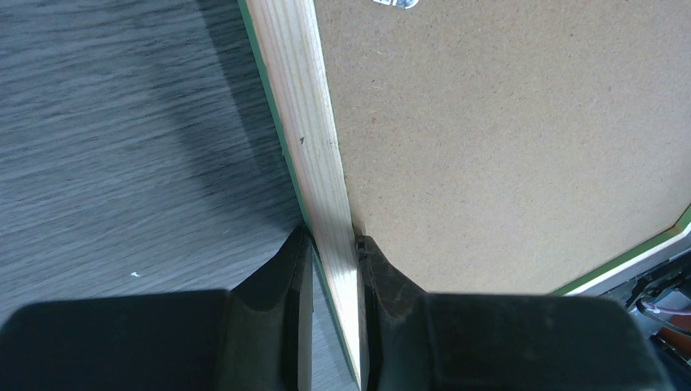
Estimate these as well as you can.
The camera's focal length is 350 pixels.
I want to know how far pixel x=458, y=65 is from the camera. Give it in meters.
~0.123 m.

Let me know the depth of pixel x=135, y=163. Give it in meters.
~0.106 m.

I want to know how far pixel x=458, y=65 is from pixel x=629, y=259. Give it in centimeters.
~27.6 cm.

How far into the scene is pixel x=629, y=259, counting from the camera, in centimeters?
~29.0 cm.

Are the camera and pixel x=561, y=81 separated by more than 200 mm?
Nope.

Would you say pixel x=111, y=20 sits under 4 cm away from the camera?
Nope.

